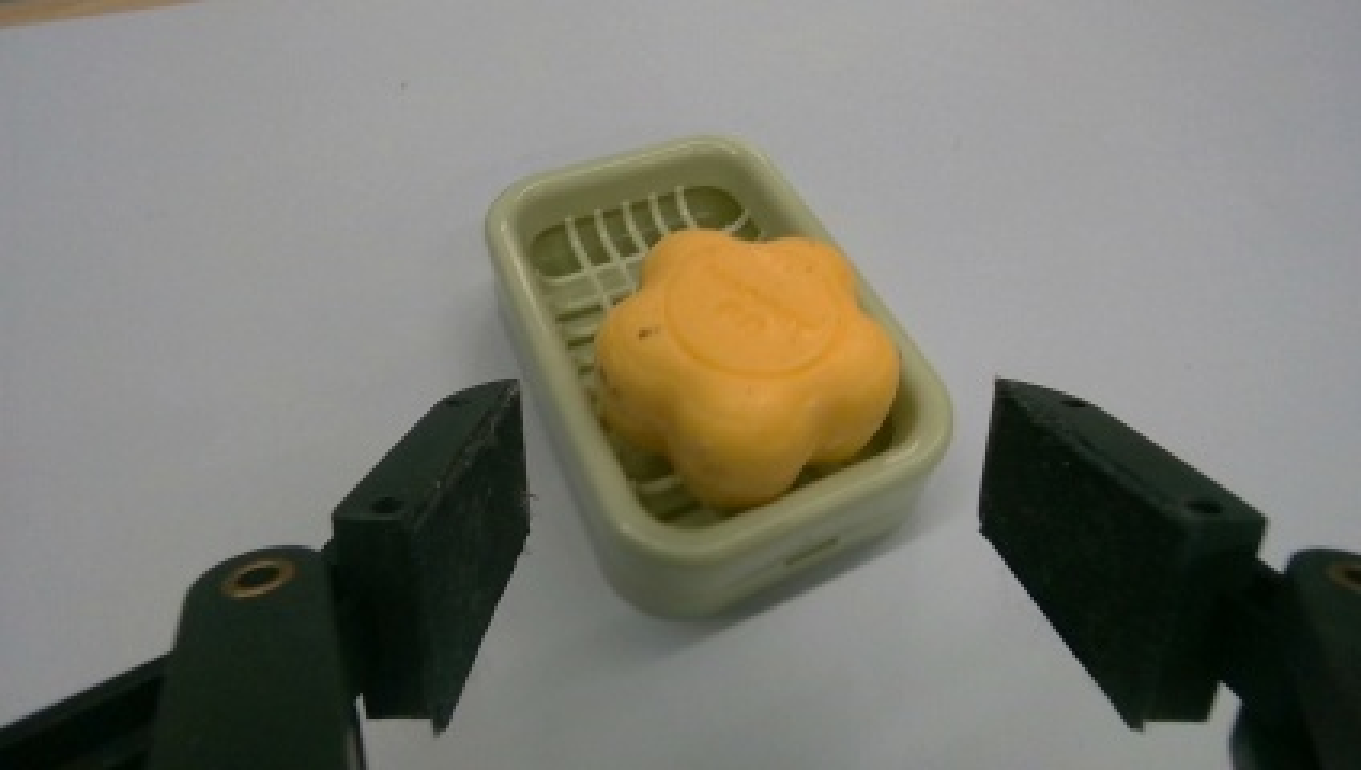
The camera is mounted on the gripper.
If I'm looking through this camera, how far away is the orange flower-shaped soap, in inches? Tell me briefly. -> Close to 5.7 inches.
Between the soap dish near [579, 219] and the orange flower-shaped soap near [743, 357], how far is it, in inches? Tell me briefly. -> roughly 3.3 inches
Report the depth value at the soap dish. Use inches. Tell me briefly. -> I'd say 8.0 inches.
